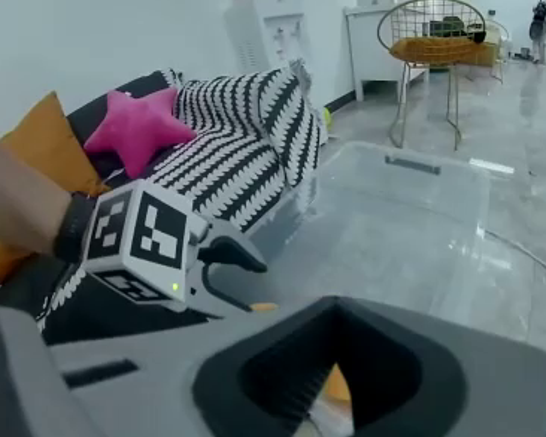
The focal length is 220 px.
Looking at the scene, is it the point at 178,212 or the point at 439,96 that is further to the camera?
the point at 439,96

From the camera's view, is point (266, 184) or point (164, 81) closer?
point (266, 184)

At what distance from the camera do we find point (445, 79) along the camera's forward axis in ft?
5.493

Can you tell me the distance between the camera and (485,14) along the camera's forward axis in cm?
213.2

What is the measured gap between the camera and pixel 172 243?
0.187m

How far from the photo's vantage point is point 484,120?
96.1 cm

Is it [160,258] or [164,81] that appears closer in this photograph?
[160,258]

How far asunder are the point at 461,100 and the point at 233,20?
1758mm

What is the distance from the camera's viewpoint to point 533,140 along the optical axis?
677 mm

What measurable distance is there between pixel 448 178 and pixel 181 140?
0.830m

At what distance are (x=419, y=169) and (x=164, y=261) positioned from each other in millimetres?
615

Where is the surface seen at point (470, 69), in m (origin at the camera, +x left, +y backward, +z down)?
(-2.562, -1.851, -2.039)

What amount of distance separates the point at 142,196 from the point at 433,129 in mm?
1465

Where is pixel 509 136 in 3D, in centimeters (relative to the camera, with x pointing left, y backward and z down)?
(-134.1, -77.7, -45.9)

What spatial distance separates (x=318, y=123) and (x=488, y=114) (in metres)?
1.434

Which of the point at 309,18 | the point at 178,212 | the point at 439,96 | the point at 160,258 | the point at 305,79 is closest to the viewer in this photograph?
the point at 160,258

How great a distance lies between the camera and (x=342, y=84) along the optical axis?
1.541m

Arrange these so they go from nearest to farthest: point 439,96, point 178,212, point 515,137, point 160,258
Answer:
point 160,258 → point 178,212 → point 515,137 → point 439,96

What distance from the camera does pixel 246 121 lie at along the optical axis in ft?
2.021

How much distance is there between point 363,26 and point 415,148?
112.3 centimetres

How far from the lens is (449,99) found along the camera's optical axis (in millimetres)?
1291

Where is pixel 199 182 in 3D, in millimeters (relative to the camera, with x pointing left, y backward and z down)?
(173, -533, -80)

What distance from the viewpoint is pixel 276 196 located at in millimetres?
567
